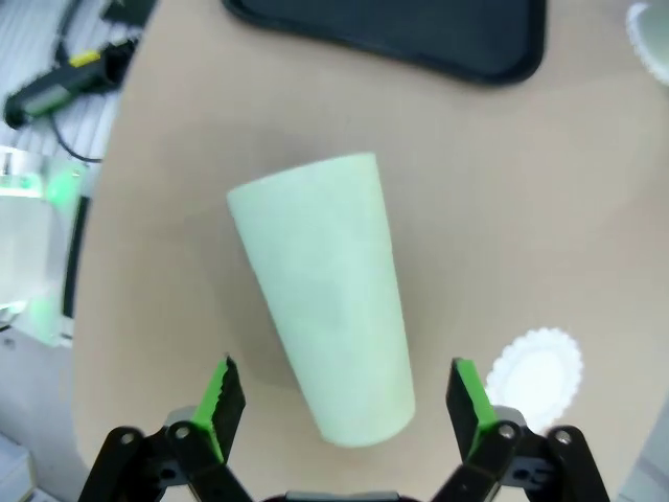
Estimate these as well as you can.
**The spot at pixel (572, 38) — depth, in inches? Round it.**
10 inches

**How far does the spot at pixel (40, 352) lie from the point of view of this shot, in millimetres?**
1105 millimetres

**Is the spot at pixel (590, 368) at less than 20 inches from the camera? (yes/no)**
yes

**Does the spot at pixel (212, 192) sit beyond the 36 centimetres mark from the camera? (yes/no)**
no

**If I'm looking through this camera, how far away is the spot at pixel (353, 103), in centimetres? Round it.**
25 centimetres

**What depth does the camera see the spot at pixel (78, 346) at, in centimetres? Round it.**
26 centimetres

